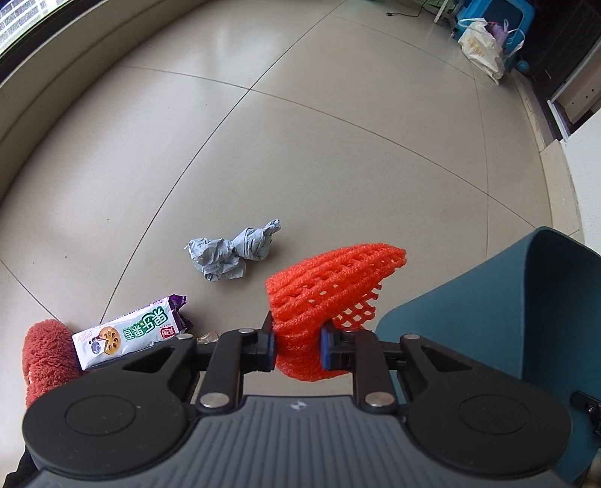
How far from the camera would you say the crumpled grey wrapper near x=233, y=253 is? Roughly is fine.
38 centimeters
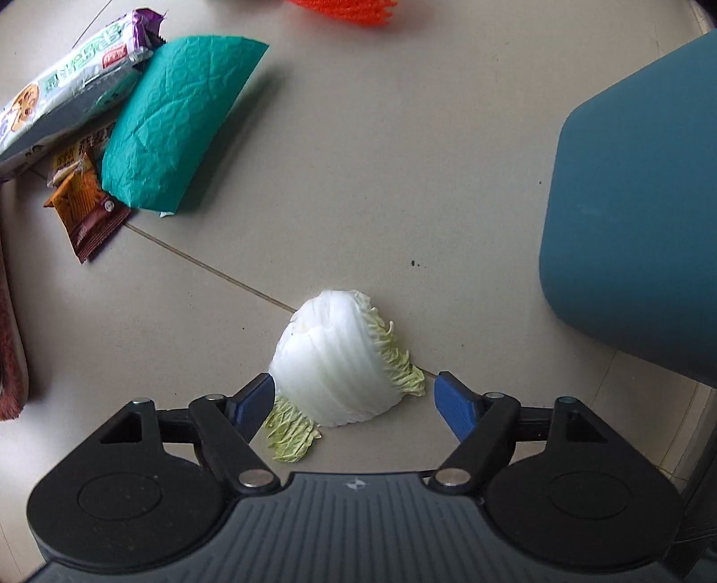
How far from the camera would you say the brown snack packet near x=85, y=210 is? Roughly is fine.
15 centimeters
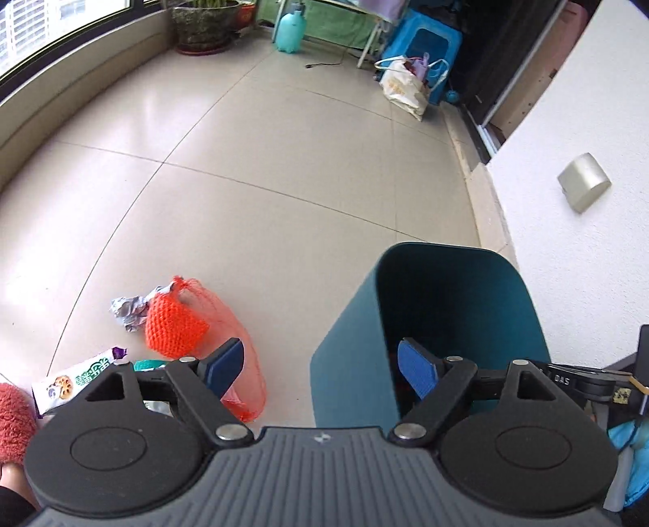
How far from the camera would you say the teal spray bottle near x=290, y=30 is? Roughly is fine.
110 centimeters
